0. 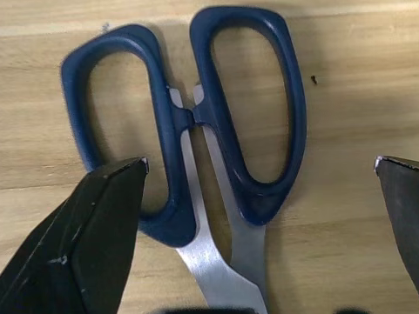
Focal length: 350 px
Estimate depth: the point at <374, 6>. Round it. Somewhere near 13 cm.
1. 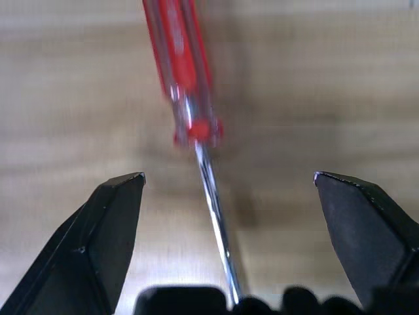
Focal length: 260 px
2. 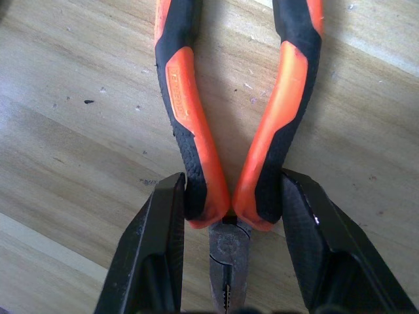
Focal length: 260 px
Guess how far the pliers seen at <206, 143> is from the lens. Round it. Approximately 9 cm.
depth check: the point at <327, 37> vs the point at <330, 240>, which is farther My answer is the point at <327, 37>.
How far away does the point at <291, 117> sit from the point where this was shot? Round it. Roughly 9 cm from the viewpoint.
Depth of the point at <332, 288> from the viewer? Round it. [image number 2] I'd say 6 cm.
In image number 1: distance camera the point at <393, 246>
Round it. About 6 cm from the camera.
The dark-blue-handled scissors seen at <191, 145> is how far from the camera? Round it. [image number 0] The camera is 13 cm from the dark-blue-handled scissors seen at <191, 145>.
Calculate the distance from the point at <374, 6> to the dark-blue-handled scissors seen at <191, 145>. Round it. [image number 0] About 9 cm apart.
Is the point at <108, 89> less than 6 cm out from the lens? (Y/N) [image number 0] N
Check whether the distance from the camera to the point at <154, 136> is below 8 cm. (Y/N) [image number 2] N
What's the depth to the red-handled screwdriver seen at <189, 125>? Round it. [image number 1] Approximately 11 cm.
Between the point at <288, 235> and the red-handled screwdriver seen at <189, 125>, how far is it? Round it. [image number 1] Roughly 7 cm in a straight line.
